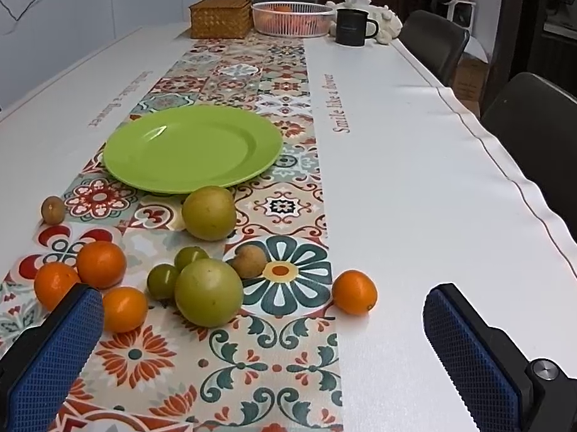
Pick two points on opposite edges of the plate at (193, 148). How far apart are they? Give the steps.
Real size ≈ 22.3 cm
Edges: (102, 164), (281, 133)
Size in pixels = √((281 - 102)² + (164 - 133)²) = 182 px
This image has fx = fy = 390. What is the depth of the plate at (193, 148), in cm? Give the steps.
Distance = focal length × real size / size in pixels = 390 × 22.3 / 182 = 47.8 cm
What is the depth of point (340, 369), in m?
0.237
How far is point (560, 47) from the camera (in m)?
1.612
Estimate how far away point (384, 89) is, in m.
0.713
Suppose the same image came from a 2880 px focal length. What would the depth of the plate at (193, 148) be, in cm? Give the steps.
Distance = focal length × real size / size in pixels = 2880 × 22.3 / 182 = 352.9 cm
